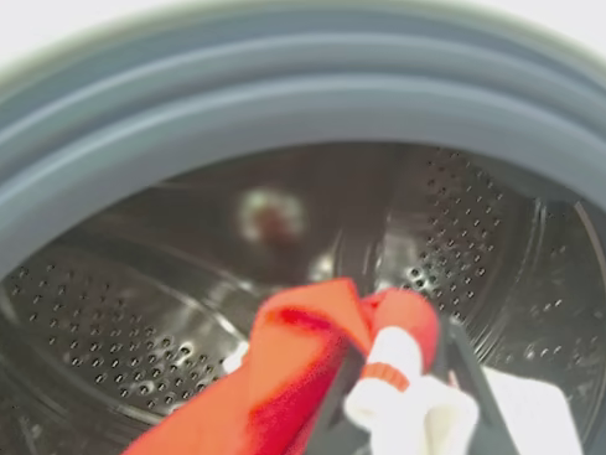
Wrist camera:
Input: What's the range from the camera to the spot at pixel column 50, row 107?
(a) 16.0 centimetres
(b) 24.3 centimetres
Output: (a)
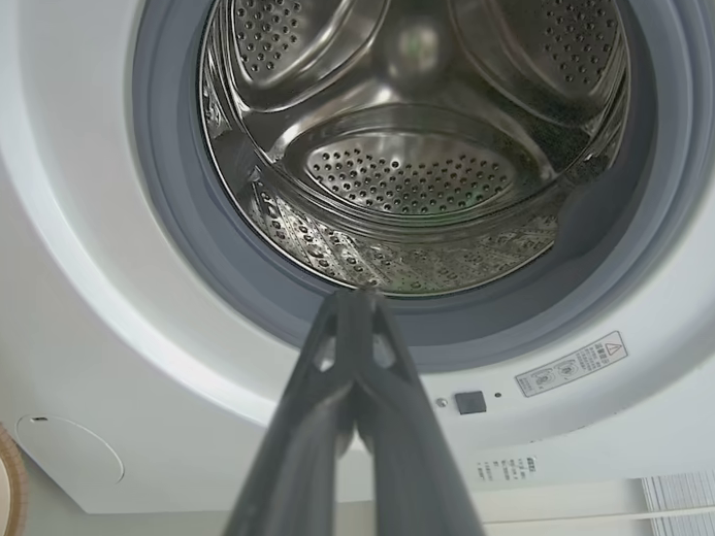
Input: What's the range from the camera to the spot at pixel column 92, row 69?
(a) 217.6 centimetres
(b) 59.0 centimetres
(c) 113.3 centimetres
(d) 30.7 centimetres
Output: (d)
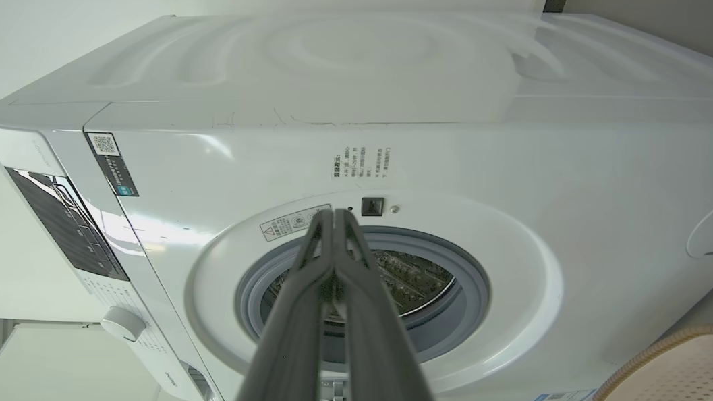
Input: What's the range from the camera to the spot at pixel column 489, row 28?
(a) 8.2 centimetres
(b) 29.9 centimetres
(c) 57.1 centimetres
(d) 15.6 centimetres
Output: (c)
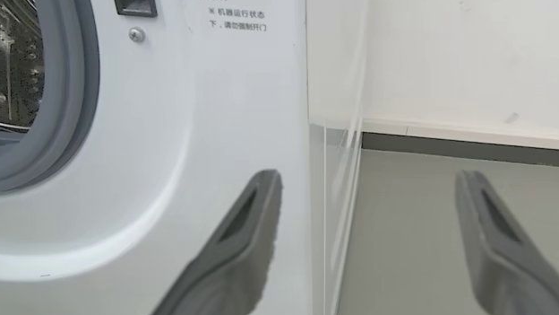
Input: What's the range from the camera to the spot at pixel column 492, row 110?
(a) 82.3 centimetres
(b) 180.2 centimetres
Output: (a)
